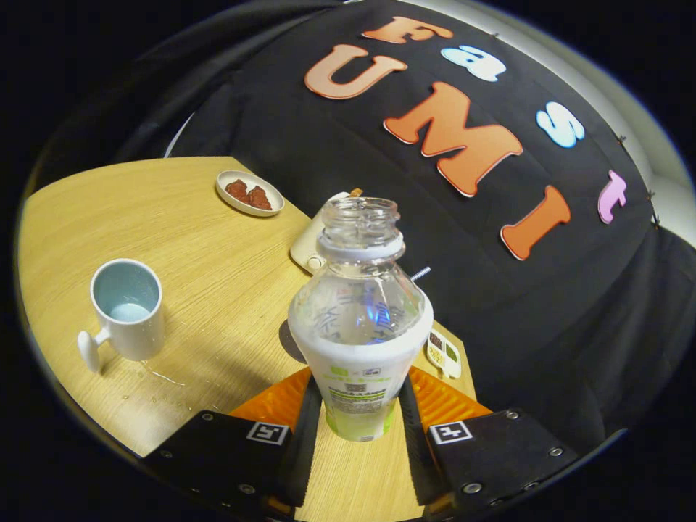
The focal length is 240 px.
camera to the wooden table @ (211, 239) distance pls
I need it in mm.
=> Close to 400 millimeters.
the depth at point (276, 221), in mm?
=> About 600 millimeters.
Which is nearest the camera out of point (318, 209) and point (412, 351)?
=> Point (412, 351) is the nearer one.
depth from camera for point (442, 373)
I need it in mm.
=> Roughly 518 millimeters from the viewpoint.
